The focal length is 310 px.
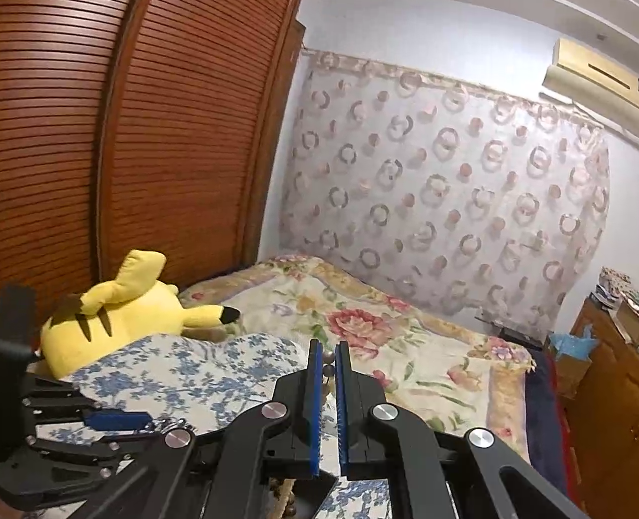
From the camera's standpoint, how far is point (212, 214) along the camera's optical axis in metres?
1.20

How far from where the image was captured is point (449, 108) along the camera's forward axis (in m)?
1.72

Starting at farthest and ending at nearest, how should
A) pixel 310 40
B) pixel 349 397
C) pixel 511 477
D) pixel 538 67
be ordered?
pixel 310 40 > pixel 538 67 > pixel 349 397 > pixel 511 477

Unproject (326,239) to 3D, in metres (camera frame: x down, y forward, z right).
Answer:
(-0.149, 2.296, 0.052)

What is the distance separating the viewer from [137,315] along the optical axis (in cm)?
63.2

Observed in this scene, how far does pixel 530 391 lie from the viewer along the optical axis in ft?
2.94

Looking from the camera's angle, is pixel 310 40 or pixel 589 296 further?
pixel 310 40

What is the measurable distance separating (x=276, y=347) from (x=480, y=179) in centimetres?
165.3

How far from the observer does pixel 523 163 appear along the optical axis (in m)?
1.58

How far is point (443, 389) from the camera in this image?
35.02 inches

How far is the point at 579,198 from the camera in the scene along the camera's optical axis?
1.42m

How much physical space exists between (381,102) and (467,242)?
1.12 m

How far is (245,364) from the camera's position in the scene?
0.74 metres

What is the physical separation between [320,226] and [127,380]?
2003mm

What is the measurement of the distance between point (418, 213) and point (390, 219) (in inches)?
7.95

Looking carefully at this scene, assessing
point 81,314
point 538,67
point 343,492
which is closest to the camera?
point 343,492

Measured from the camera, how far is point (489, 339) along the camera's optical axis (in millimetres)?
1221

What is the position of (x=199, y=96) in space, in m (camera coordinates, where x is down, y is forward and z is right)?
(-0.568, 0.900, -0.417)

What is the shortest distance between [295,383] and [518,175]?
206.3 centimetres

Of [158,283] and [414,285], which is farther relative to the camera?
[414,285]

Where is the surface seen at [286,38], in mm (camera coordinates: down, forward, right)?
(-994, 1114, -157)

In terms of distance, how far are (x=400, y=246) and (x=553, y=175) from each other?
3.893 feet

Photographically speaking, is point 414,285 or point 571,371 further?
point 414,285
